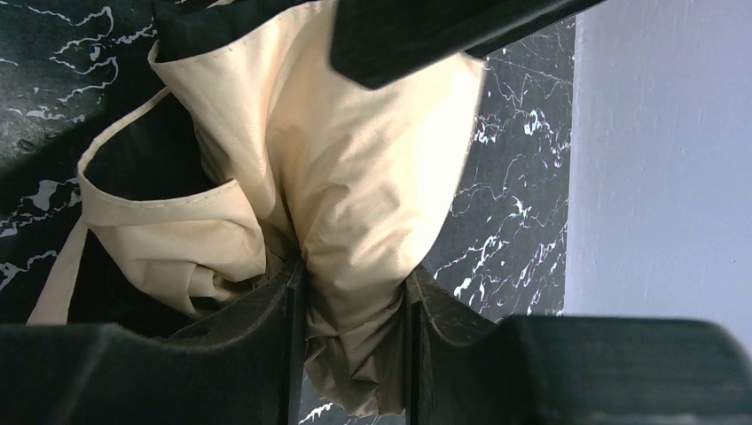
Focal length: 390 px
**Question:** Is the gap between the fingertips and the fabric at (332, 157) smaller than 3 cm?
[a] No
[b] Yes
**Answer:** [a] No

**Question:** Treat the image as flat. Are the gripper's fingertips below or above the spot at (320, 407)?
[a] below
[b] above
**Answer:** [b] above

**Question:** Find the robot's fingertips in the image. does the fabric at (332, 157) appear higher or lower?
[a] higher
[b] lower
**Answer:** [a] higher

